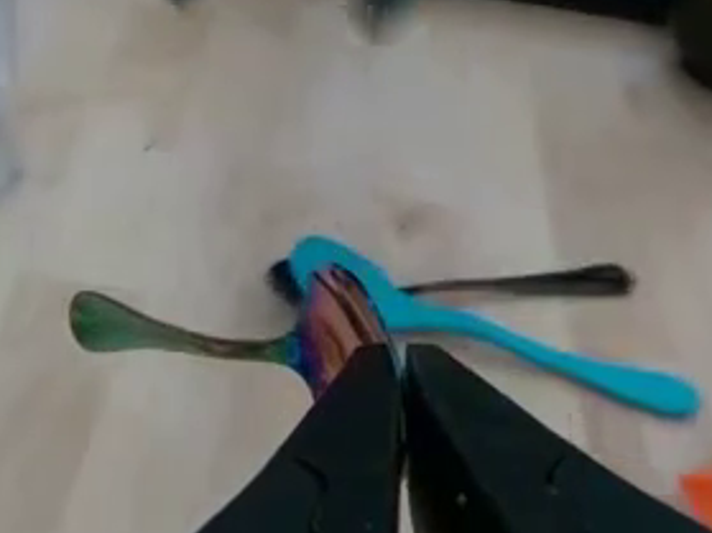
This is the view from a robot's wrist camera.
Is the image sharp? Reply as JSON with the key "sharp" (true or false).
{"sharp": false}
Looking at this photo, what's the depth of the dark-handled utensil at 562,281 (m)? Answer in JSON.
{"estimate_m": 0.376}
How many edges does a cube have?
Twelve edges
Who is nearer to the camera, point 557,320 or point 299,103? Answer in JSON.
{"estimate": "point 557,320"}
What's the as-the-crow-flies distance from the dark-handled utensil at 562,281 to point 519,531 (m)? Answer in JSON.
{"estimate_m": 0.325}
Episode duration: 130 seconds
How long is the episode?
130 seconds
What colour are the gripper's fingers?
The gripper's fingers are black.
Please tell me the depth of point 100,161 as seen from the camera. Report lengths in m. Answer in JSON.
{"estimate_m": 0.380}
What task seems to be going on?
Picking up or placing a spoon
